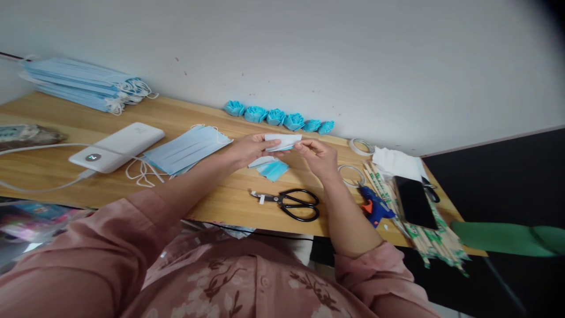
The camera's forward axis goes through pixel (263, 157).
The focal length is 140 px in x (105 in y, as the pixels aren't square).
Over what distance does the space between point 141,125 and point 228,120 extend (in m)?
0.205

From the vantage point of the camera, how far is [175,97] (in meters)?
0.418

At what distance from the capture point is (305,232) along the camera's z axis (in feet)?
0.915

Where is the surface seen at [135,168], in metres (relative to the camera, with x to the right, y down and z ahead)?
(-0.255, 0.028, 0.276)

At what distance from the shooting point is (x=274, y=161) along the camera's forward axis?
362 millimetres

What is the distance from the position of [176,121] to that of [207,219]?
1.068 feet

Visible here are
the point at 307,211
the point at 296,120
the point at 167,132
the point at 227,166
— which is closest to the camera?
the point at 227,166

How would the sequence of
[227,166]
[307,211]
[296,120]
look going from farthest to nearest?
[296,120]
[307,211]
[227,166]

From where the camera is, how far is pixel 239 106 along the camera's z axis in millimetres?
411

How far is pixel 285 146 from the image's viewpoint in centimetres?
28.7

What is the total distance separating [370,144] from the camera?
0.498 meters

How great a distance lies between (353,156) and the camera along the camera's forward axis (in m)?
0.456

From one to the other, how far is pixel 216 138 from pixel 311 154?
236mm

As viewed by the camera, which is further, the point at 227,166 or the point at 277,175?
the point at 277,175

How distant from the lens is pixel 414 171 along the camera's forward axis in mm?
454

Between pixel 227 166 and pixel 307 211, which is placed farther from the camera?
pixel 307 211

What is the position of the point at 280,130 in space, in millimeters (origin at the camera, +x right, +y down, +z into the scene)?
(54, -117, 440)

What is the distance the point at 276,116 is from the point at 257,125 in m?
0.067

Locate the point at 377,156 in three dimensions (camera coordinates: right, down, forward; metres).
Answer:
(0.386, -0.008, 0.471)

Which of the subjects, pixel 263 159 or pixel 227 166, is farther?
pixel 263 159

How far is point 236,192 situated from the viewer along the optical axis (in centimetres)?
29.2

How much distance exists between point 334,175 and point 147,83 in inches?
23.40

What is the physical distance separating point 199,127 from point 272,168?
241 millimetres
